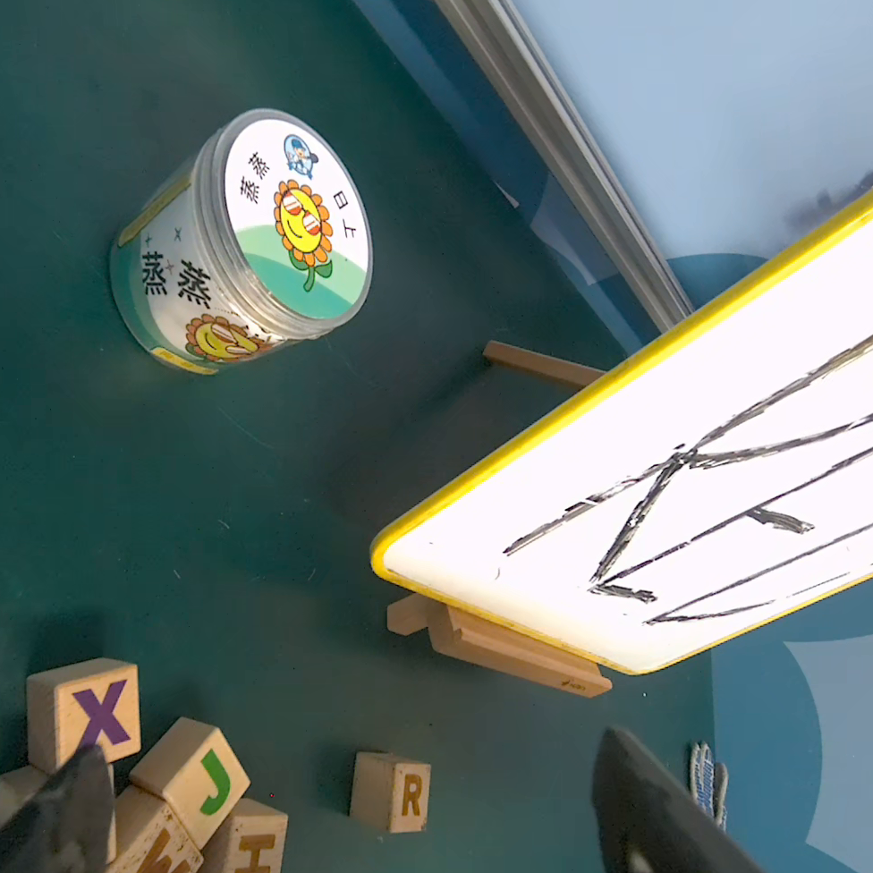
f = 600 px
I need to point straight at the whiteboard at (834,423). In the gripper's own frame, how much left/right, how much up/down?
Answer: 21.4cm to the right; 3.6cm down
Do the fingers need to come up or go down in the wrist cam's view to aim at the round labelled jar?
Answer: up
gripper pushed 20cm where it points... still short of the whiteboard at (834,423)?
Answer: nope
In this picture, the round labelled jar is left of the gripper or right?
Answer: left
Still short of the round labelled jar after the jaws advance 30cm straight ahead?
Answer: nope
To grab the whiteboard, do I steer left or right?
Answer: right
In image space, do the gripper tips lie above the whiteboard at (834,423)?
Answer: nope
